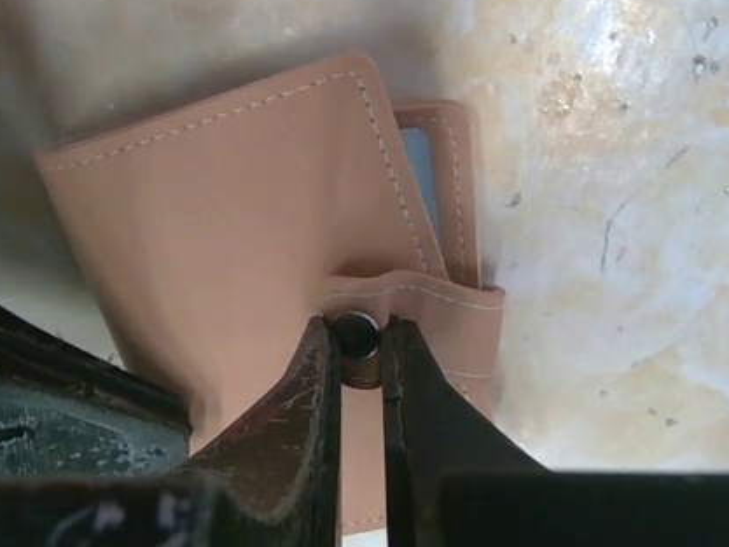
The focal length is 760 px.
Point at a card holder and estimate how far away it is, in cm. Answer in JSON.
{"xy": [229, 210], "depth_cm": 14.4}
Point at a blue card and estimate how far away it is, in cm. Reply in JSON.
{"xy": [418, 166], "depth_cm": 14.8}
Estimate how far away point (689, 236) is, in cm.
15.5
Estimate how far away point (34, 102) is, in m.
0.15
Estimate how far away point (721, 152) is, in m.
0.15
